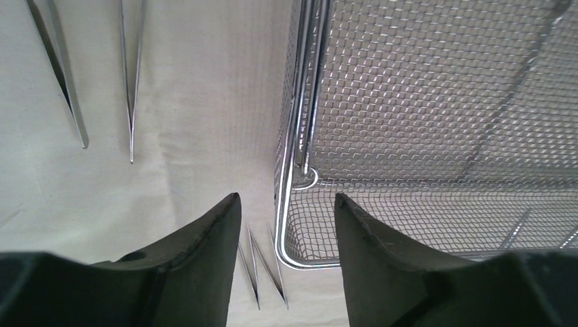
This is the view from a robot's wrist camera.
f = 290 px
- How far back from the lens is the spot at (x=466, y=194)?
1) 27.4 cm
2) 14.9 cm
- 1
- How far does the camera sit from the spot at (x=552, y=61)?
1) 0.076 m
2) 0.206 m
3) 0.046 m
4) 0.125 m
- 2
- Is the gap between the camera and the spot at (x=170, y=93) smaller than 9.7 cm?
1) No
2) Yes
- 1
